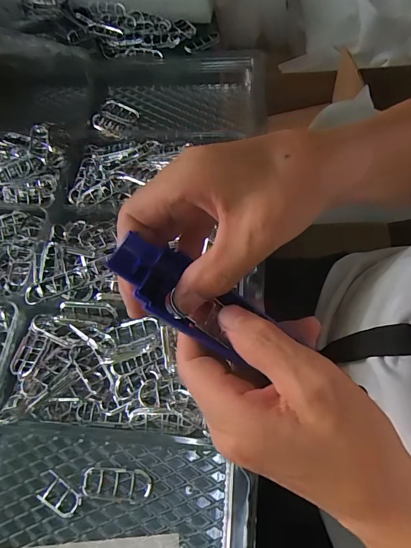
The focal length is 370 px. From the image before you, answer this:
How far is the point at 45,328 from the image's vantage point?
341 millimetres

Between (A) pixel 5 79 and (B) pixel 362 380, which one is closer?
(B) pixel 362 380

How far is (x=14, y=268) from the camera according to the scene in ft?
1.213

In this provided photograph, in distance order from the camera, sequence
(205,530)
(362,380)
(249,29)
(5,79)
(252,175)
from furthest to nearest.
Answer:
(249,29)
(5,79)
(362,380)
(205,530)
(252,175)

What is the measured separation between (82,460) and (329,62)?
1052mm

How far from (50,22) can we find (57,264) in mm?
384

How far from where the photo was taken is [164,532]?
0.273 meters

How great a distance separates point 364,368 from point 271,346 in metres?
0.178

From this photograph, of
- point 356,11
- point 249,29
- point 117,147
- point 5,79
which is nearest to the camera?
point 117,147

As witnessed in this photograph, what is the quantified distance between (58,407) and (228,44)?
1.197m

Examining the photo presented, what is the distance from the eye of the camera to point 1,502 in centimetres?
29.0

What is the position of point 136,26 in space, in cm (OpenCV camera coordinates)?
(-9.7, -34.8, 52.3)

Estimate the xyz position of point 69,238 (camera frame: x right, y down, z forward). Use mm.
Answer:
(-141, -37, 385)

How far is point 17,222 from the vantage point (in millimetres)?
385

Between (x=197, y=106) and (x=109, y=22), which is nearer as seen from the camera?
(x=197, y=106)

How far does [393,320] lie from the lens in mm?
309

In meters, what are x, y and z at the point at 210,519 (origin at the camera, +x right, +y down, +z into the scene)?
(0.004, 0.180, 0.272)

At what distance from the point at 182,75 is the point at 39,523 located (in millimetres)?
484

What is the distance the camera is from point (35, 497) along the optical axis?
28.9 cm

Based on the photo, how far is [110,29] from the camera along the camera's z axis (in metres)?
0.514

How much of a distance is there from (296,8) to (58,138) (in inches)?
37.64

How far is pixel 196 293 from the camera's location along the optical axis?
20.5 centimetres
